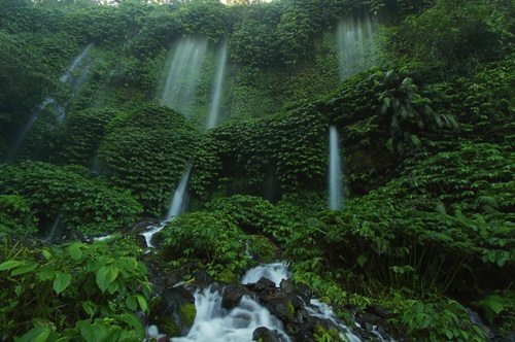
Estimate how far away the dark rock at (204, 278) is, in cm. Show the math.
Endpoints: (193, 277), (211, 277)
Real size: about 28.7 cm
Size in the image = 211 - 193 = 18 px
Focal length: about 260 px
Depth = focal length * real size / size in the image = 260 * 28.7 / 18 = 414.6 cm
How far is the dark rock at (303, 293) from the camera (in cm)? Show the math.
Endpoints: (296, 284), (311, 298)
Real size: about 31.1 cm
Size in the image = sqrt((311 - 296)^2 + (298 - 284)^2) = 21 px
Depth = focal length * real size / size in the image = 260 * 31.1 / 21 = 385.0 cm
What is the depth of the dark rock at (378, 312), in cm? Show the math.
Endpoints: (366, 306), (392, 316)
Real size: about 37.4 cm
Size in the image = sqrt((392 - 366)^2 + (316 - 306)^2) = 28 px
Depth = focal length * real size / size in the image = 260 * 37.4 / 28 = 347.3 cm
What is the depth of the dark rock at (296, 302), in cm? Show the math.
Endpoints: (290, 293), (301, 308)
Real size: about 25.9 cm
Size in the image = sqrt((301 - 290)^2 + (308 - 293)^2) = 19 px
Depth = focal length * real size / size in the image = 260 * 25.9 / 19 = 354.4 cm
